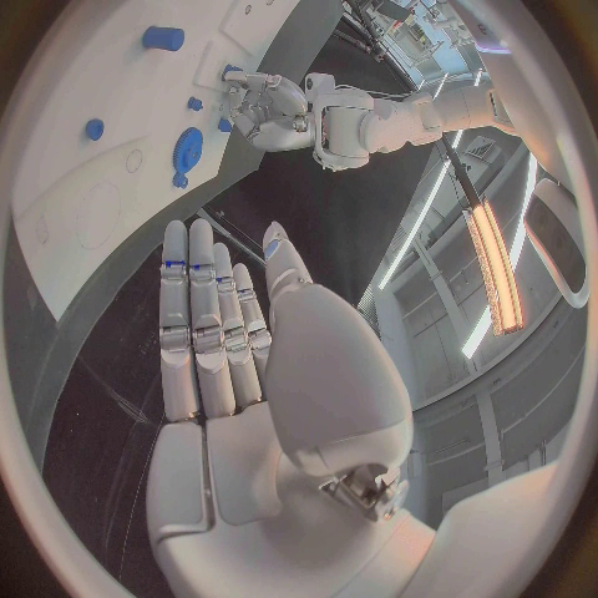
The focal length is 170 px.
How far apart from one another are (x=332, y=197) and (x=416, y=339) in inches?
93.15

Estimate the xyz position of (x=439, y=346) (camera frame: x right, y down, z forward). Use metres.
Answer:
(2.148, 0.570, 1.883)

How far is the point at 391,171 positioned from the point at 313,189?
0.672 m

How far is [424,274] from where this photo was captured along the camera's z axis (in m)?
2.450

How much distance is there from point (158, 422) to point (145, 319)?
1.218 ft

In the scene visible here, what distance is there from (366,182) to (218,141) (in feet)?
3.770

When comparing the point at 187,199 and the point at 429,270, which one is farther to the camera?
the point at 429,270

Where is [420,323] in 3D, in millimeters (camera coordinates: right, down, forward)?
(2128, 330, 2327)

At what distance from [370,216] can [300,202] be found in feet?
1.845

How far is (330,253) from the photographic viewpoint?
4.132 ft

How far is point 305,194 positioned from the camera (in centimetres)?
106.9

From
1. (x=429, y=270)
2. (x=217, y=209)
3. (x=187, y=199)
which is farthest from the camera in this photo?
(x=429, y=270)

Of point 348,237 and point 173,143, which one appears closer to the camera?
point 173,143

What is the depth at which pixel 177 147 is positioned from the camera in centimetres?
17.0

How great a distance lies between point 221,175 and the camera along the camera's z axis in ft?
1.265

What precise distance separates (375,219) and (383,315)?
117.6 cm

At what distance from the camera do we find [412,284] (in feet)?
8.532

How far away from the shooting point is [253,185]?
0.972 meters

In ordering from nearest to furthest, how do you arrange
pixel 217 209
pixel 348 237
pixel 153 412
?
pixel 153 412 < pixel 217 209 < pixel 348 237

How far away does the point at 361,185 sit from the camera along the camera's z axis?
42.30 inches

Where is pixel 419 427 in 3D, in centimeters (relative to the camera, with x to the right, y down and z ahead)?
(138.4, 113.9, 132.7)

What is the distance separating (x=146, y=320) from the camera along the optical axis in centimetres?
59.0
